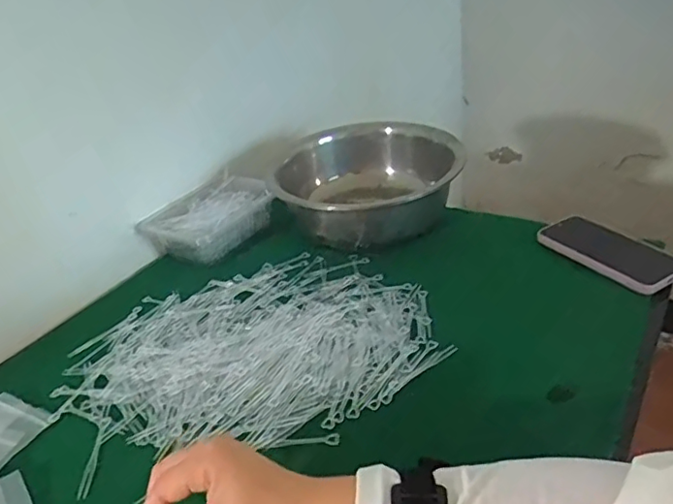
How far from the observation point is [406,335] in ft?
1.918

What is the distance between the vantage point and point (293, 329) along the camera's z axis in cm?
60.8

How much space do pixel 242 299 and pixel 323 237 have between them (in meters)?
0.134

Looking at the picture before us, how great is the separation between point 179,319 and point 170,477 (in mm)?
315

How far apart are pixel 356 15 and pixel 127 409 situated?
4.287 ft

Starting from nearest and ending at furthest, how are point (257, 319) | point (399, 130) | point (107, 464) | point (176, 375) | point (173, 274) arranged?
point (107, 464), point (176, 375), point (257, 319), point (173, 274), point (399, 130)

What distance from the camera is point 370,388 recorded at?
53.1 centimetres

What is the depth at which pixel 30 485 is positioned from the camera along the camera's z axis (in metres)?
0.484

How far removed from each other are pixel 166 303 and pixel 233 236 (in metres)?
0.122

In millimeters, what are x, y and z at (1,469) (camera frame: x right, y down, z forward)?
(-292, 190, 497)

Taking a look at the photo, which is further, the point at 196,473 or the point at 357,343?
the point at 357,343

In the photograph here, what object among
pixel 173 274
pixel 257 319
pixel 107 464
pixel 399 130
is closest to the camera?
pixel 107 464

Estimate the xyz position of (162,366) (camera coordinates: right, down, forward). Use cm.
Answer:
(-17.7, 11.7, 58.0)

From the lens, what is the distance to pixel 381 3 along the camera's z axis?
4.836 ft

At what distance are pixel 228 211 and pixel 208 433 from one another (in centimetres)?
32.9

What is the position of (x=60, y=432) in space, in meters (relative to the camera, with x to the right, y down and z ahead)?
(-0.259, 0.170, 0.534)

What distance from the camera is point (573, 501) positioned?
345 mm

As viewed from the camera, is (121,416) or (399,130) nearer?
(121,416)

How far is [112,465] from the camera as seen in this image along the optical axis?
49.0cm

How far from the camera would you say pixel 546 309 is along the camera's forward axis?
2.351 feet

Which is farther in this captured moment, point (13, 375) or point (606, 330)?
point (606, 330)

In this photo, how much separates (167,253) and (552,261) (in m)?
0.502

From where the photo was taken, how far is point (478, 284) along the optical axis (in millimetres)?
767
